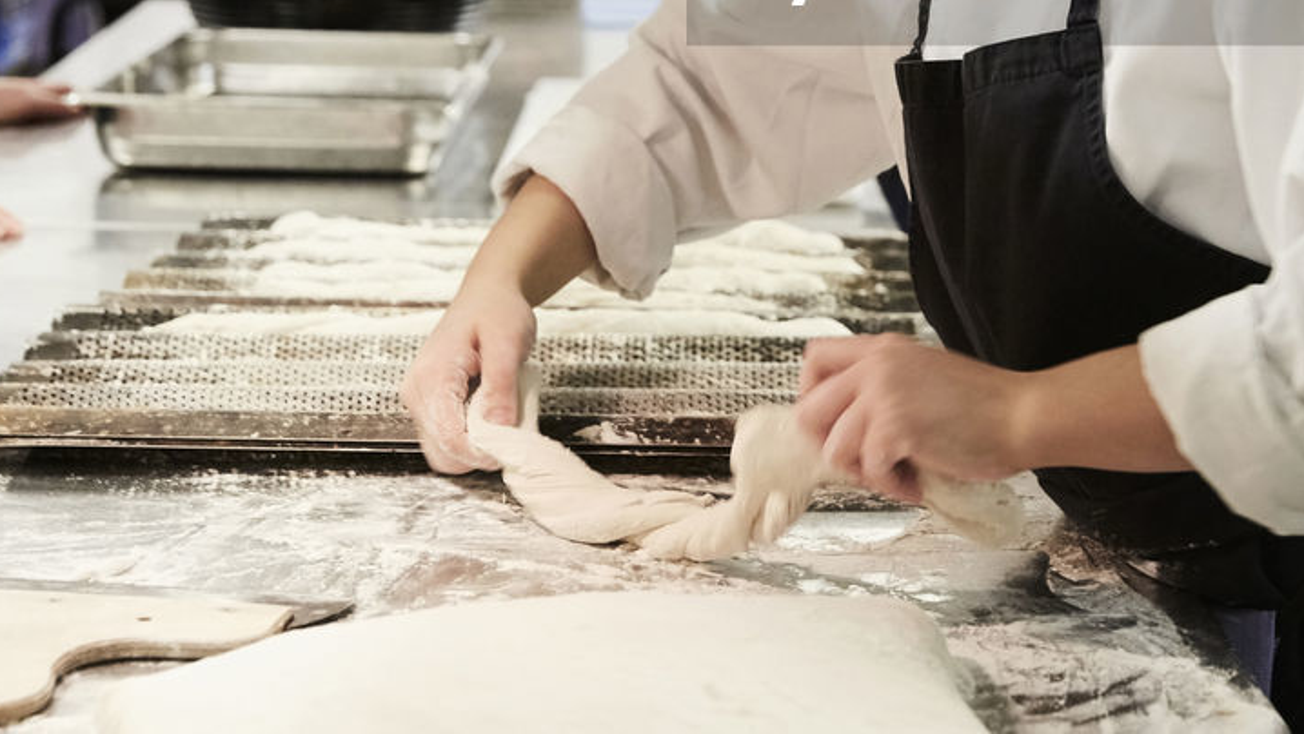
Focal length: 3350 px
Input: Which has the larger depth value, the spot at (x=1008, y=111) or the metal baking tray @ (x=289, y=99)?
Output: The metal baking tray @ (x=289, y=99)
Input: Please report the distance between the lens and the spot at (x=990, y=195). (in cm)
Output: 179.9 cm
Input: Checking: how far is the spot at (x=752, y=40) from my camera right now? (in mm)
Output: 2064 mm
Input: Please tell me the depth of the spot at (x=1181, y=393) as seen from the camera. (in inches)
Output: 63.5 in
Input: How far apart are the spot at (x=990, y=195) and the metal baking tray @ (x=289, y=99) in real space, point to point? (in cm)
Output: 133.7 cm
